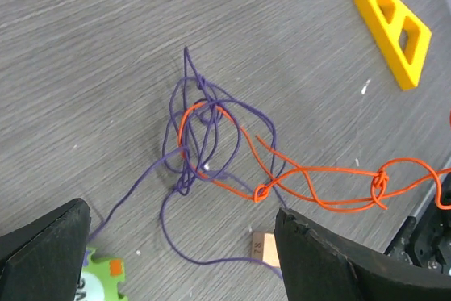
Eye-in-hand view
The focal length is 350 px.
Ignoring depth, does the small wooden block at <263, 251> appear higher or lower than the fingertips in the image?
Lower

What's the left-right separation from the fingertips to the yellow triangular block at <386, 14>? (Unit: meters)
0.238m to the right

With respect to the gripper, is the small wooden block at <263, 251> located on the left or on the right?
Right

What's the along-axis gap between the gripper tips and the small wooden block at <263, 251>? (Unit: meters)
Around 0.041m

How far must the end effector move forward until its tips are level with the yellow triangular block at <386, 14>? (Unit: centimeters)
Around 32.2cm

